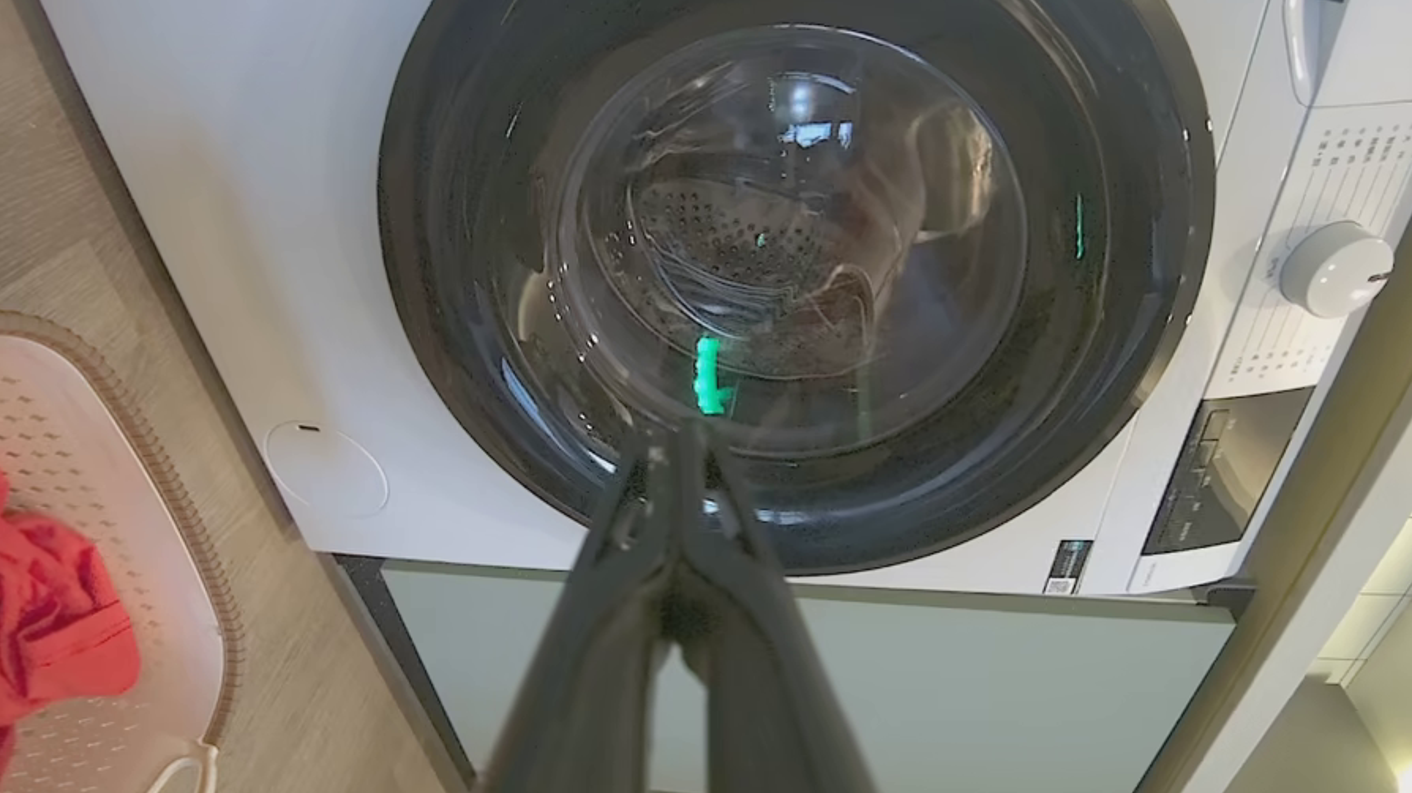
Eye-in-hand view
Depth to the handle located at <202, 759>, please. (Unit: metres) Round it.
0.44
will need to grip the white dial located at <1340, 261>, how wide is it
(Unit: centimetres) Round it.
5
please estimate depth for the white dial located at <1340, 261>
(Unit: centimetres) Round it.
41
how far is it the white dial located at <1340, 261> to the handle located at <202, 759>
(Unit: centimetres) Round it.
70
